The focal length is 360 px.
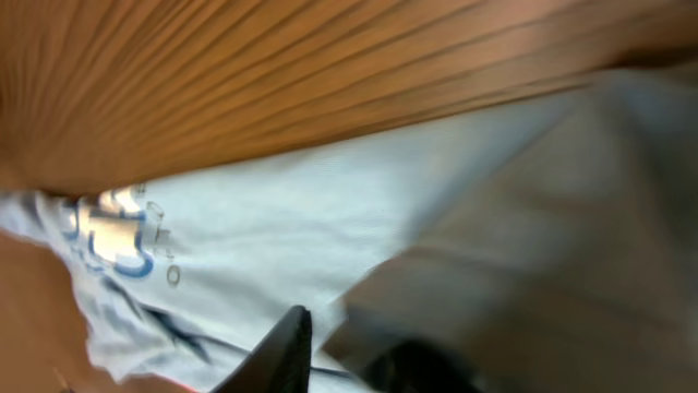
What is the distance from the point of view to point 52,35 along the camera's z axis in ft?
0.81

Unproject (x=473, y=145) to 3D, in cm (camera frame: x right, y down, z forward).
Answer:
(4.1, -1.6, 11.4)

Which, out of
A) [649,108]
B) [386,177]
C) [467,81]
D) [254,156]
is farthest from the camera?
[254,156]

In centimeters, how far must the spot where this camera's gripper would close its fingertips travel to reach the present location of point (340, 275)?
7.0

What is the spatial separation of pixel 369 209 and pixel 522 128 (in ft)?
0.22

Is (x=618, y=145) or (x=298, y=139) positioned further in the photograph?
(x=298, y=139)

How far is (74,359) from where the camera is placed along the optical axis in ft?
1.90

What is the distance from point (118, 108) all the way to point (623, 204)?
0.895 feet

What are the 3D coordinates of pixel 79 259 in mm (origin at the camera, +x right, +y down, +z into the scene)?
(-230, 55, 301)

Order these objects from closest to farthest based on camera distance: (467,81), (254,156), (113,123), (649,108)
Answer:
(649,108) → (467,81) → (254,156) → (113,123)

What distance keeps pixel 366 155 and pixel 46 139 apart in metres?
0.34

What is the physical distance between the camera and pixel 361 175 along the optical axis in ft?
0.48

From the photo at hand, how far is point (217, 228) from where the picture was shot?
206 millimetres

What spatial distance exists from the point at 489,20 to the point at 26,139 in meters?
0.44

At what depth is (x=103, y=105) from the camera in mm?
243

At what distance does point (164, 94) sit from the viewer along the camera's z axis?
199 millimetres

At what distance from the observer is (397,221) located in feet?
0.47

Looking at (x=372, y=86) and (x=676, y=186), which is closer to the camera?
(x=676, y=186)

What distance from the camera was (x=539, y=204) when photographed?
111 millimetres

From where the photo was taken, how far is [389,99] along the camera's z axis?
12.6 cm

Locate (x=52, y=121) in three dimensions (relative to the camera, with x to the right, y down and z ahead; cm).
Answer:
(-25.1, -6.3, 30.0)

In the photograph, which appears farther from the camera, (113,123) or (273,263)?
(113,123)

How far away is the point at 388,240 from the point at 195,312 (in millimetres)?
156

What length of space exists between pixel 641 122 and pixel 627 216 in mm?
27

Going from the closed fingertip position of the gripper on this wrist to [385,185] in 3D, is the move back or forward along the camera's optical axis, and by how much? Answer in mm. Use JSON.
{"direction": "forward", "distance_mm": 46}

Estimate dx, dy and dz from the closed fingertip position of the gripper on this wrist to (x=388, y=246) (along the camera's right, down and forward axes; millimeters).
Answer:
(19, -13, 57)

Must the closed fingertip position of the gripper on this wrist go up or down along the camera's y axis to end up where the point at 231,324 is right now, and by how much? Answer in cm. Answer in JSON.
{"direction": "down", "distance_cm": 4.3}
